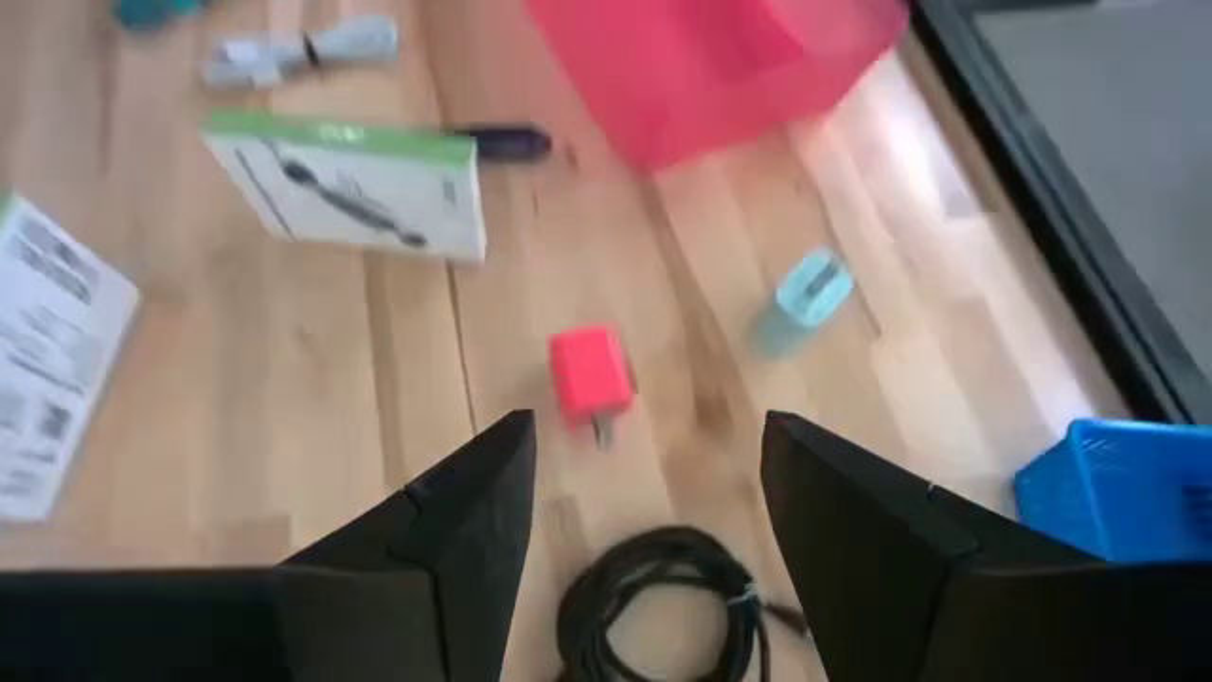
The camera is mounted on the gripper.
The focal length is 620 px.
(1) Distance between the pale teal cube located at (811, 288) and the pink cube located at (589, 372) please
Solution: My estimate is 11.8 centimetres.
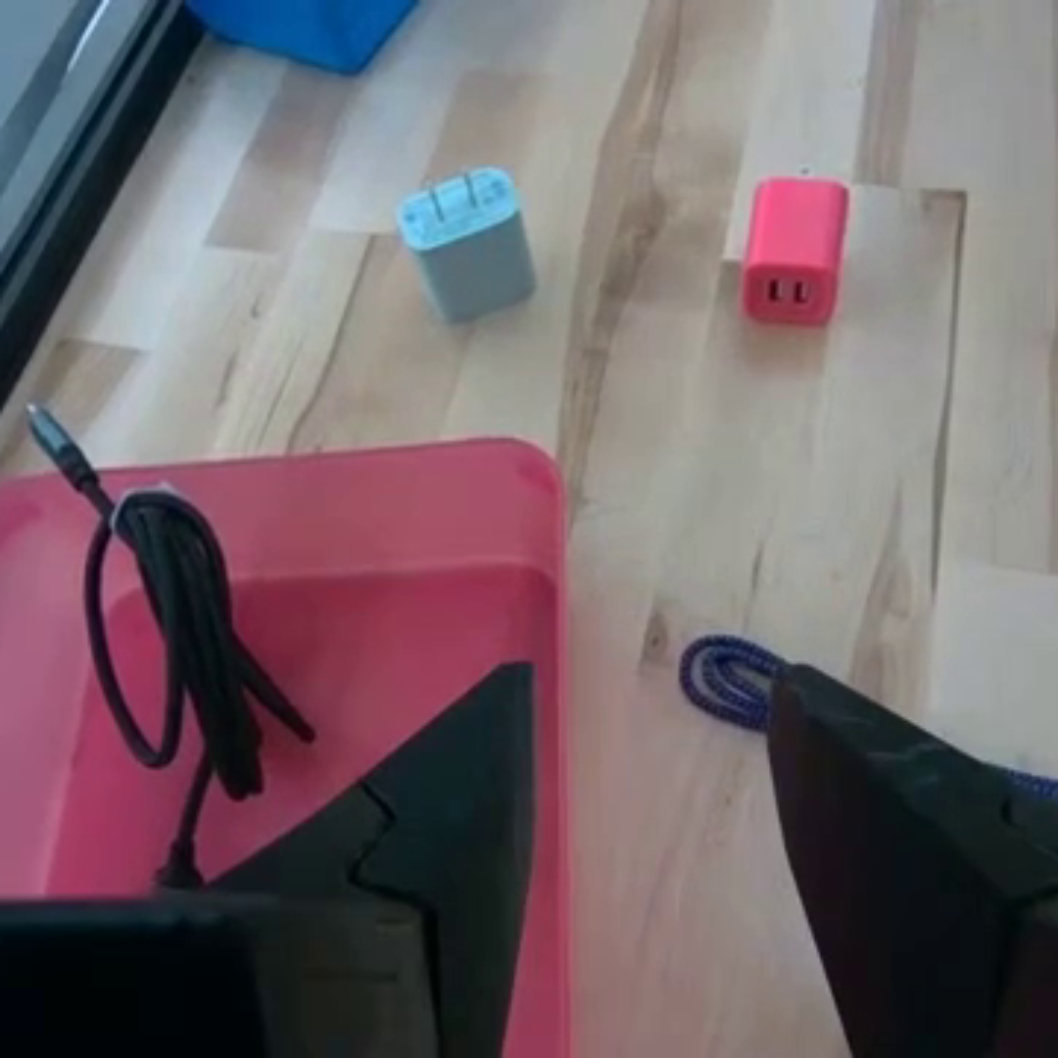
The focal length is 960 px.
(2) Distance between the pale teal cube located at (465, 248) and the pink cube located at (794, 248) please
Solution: My estimate is 11.4 centimetres.
